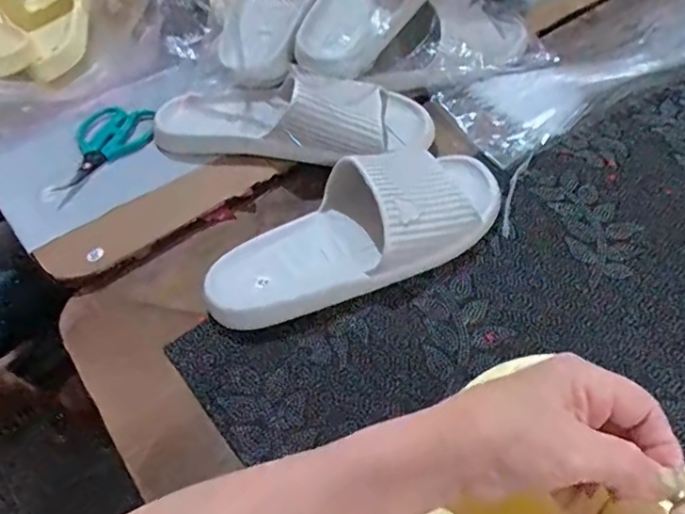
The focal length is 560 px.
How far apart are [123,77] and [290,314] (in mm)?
421

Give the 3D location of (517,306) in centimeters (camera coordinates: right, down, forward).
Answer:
(14.1, 4.0, 44.7)

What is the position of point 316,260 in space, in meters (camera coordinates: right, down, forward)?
(-0.021, 0.003, 0.468)

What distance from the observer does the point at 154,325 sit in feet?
1.55

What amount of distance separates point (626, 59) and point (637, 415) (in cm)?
52.8

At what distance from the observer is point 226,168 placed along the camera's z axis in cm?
58.2

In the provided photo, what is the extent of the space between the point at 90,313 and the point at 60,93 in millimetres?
314

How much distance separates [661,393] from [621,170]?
24.3 centimetres

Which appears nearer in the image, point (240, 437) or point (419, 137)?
point (240, 437)

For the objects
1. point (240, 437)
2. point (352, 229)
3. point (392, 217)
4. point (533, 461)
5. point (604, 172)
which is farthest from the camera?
point (604, 172)

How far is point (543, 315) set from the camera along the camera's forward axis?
17.36 inches

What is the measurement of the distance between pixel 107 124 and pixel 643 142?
1.877ft

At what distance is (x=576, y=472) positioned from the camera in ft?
0.79

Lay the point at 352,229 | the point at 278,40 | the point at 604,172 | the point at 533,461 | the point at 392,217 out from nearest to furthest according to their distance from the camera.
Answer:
the point at 533,461 → the point at 392,217 → the point at 352,229 → the point at 604,172 → the point at 278,40

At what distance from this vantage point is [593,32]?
685mm

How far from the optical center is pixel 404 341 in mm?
434

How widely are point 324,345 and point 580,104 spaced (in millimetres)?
396

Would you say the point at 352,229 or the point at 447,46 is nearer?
the point at 352,229

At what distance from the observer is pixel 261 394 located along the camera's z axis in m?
0.41

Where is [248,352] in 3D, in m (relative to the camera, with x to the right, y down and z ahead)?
(-0.071, 0.073, 0.434)

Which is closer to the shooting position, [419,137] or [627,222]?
[627,222]

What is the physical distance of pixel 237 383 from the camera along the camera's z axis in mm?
420

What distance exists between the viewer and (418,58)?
61.7 centimetres
